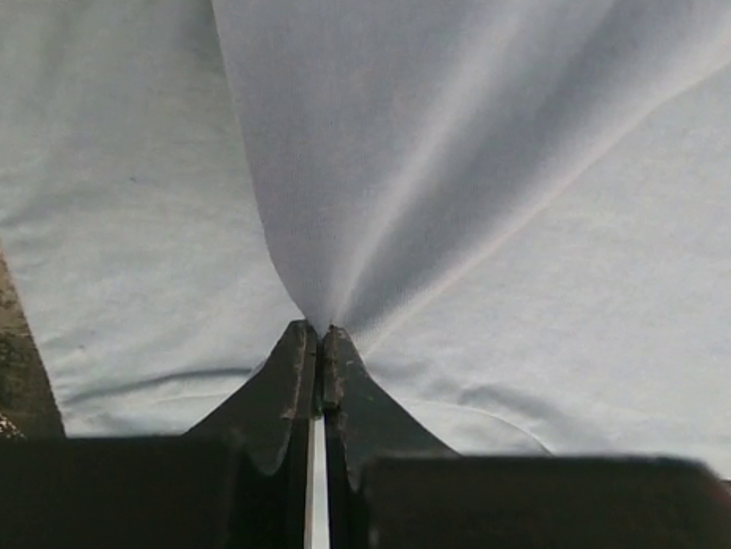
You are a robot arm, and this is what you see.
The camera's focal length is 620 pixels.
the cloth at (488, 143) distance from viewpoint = 8.4in
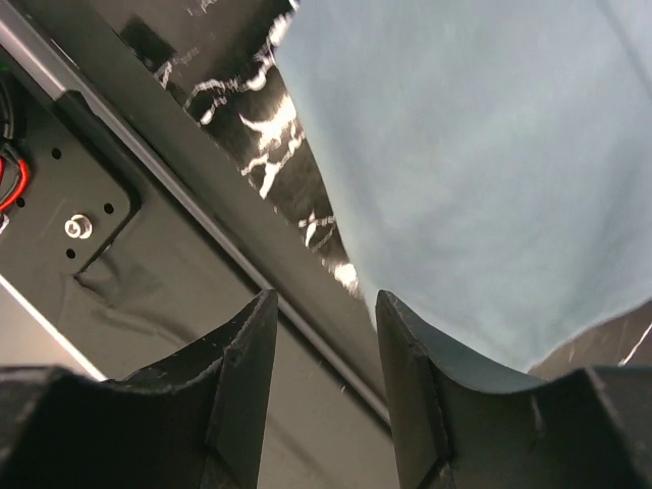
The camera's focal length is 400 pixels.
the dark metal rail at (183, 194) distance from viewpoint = 8.7in
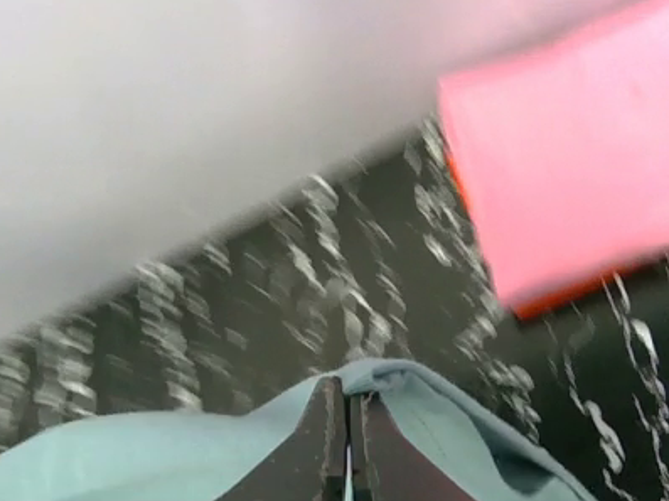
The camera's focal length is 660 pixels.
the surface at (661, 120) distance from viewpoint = 20.5in
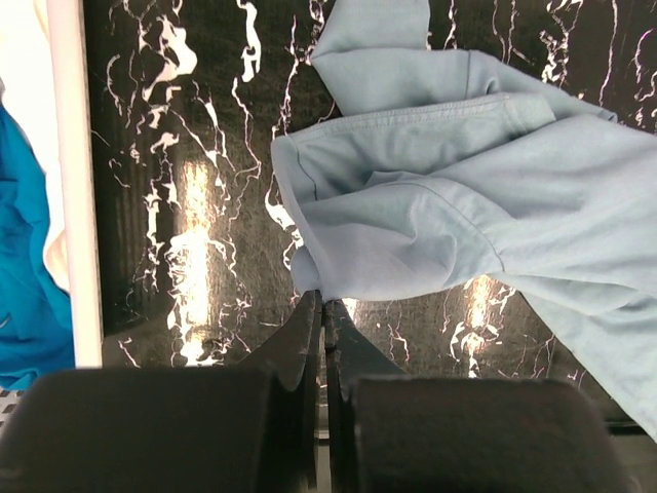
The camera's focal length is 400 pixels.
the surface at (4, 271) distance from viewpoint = 10.3in
